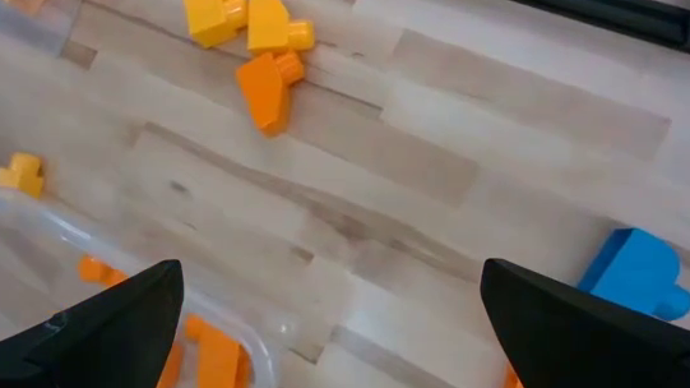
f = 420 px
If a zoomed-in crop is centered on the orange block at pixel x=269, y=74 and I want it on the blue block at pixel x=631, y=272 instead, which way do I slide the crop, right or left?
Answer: right
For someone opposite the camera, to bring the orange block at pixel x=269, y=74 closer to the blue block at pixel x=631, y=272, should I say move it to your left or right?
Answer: left
